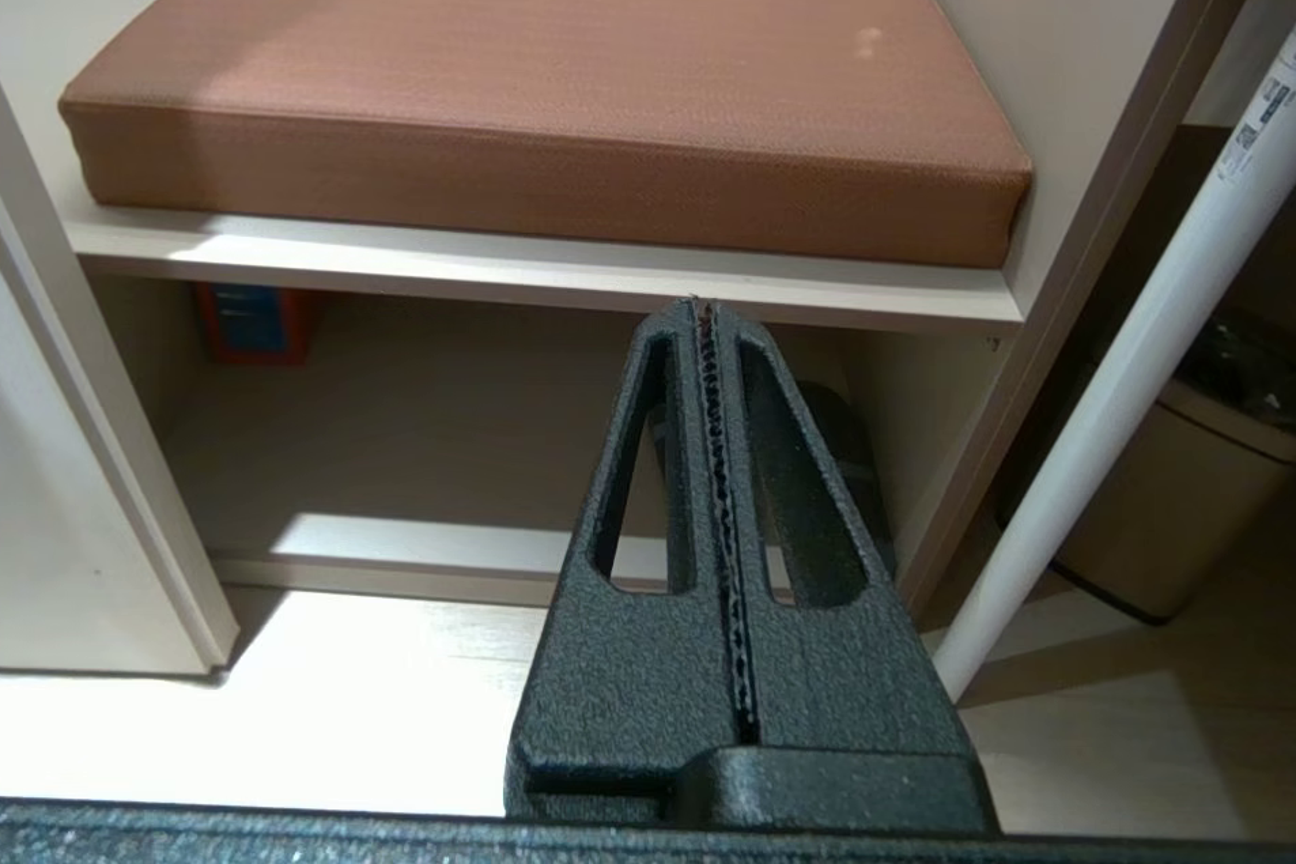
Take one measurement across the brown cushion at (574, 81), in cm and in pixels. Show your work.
Real span: about 65.8 cm
Opposite edges: (105, 48), (1000, 112)
Span in the image = sqrt((1000 - 105)^2 + (112 - 48)^2) = 897 px
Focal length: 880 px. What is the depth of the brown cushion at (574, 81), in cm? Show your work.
Depth = focal length * real span / span in the image = 880 * 65.8 / 897 = 64.6 cm
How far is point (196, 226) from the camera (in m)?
0.64
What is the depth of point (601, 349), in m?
1.05
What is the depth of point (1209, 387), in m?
0.80
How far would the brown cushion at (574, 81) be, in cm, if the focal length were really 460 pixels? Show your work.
Depth = focal length * real span / span in the image = 460 * 65.8 / 897 = 33.7 cm
